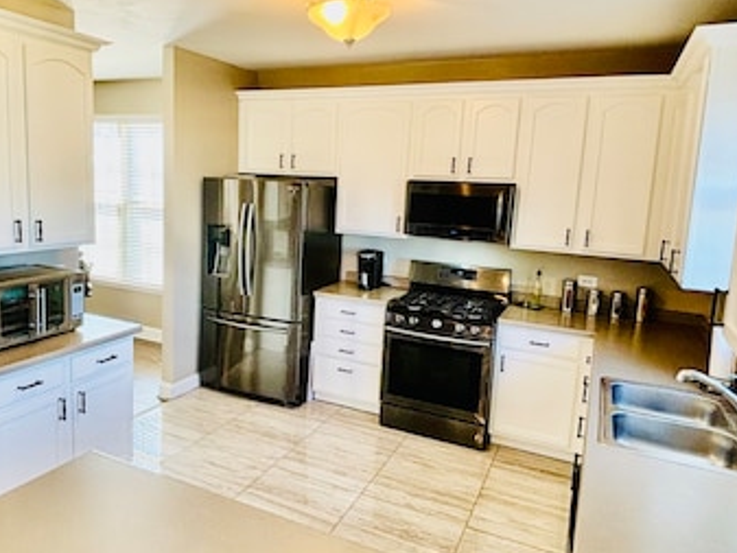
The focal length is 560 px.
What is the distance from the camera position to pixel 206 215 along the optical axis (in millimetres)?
4320

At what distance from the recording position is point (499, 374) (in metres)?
3.85

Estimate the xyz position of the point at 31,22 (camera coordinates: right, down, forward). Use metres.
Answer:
(-1.60, -1.20, 2.43)

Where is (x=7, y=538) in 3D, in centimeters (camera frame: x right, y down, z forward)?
(-78, 56, 114)

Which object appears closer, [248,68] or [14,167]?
[14,167]

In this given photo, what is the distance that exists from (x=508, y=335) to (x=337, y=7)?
235 centimetres

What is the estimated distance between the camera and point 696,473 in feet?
6.02

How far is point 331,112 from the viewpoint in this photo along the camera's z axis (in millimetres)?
4332

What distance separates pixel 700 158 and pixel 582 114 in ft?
3.79

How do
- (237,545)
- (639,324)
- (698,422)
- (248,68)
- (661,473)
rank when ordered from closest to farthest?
(237,545) < (661,473) < (698,422) < (639,324) < (248,68)

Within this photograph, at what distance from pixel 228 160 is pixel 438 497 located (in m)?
3.04

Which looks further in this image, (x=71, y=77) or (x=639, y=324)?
(x=639, y=324)

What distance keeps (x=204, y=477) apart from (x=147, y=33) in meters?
2.87

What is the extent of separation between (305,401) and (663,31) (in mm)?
3434

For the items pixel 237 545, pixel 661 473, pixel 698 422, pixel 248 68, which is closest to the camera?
pixel 237 545

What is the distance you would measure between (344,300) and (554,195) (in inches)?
64.1

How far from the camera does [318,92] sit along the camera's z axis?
4350mm

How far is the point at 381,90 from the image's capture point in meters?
4.18

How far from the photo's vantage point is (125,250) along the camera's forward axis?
561 centimetres

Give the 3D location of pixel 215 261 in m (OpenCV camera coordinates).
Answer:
(-1.24, -0.13, 4.31)

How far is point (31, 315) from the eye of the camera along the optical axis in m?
2.56

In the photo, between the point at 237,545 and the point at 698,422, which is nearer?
the point at 237,545

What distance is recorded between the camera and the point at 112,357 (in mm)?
2881
